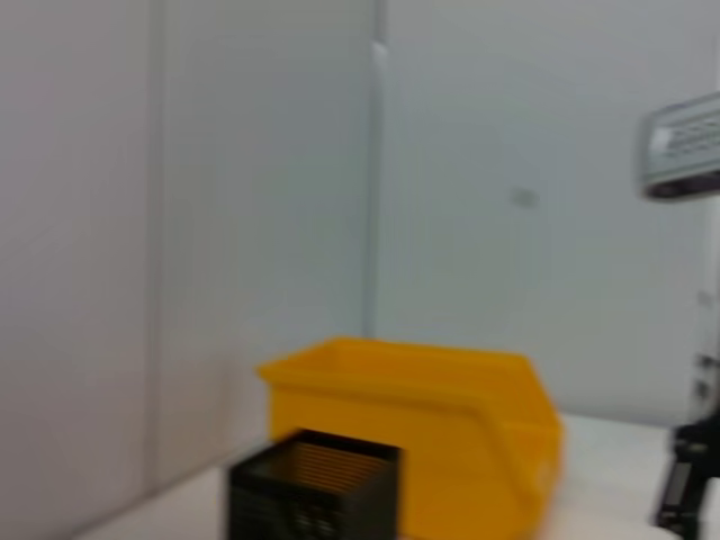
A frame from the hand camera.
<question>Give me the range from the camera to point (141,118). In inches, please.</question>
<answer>21.6</answer>
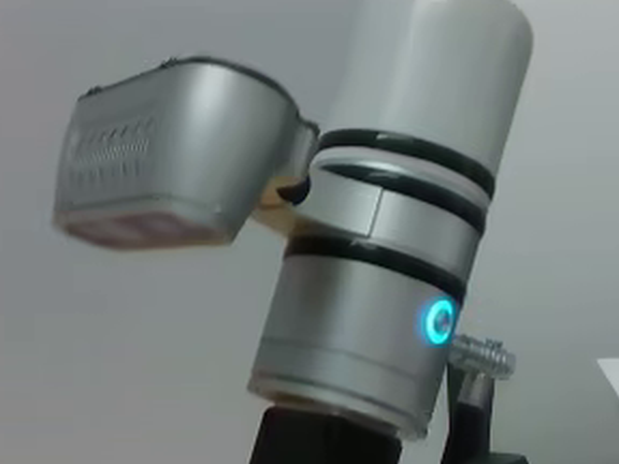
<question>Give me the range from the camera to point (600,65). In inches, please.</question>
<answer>102.2</answer>
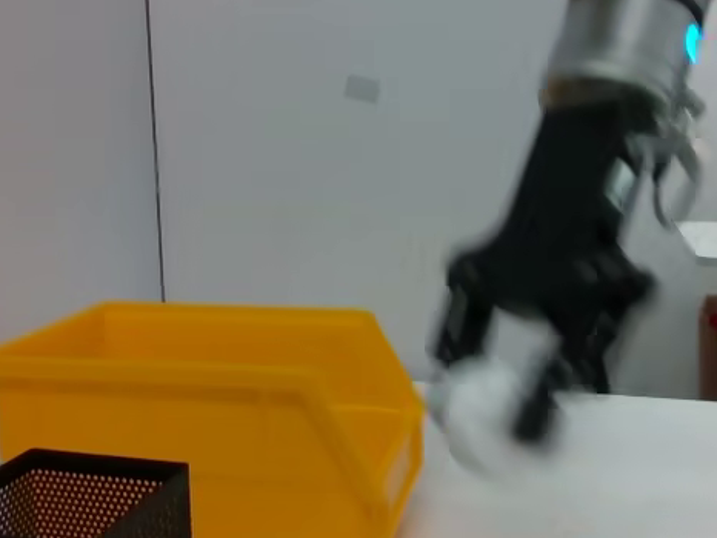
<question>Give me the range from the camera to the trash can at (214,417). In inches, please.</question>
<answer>18.4</answer>
